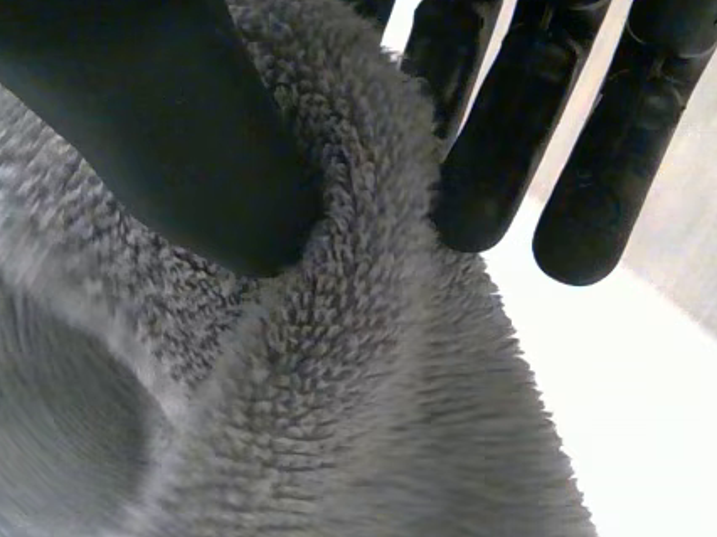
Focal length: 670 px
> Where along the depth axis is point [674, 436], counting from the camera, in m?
0.496
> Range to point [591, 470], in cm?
43.6
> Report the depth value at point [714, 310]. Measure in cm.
62.6
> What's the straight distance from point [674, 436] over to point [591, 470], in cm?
10.4
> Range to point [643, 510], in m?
0.417
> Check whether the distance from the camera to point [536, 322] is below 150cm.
yes
